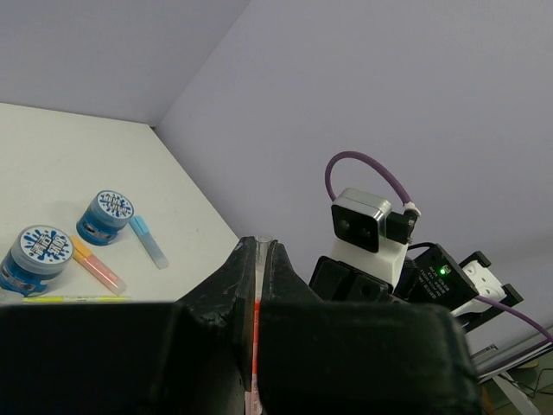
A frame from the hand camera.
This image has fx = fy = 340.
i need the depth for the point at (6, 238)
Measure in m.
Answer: Approximately 0.457 m.
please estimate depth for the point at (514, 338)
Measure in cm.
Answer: Approximately 71.7 cm.
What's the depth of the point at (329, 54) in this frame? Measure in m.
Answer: Approximately 0.778 m.
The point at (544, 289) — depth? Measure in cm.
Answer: Approximately 66.6 cm.
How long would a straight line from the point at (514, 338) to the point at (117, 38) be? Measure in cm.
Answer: Approximately 103.4 cm.
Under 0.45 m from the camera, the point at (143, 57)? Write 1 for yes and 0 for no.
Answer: 0
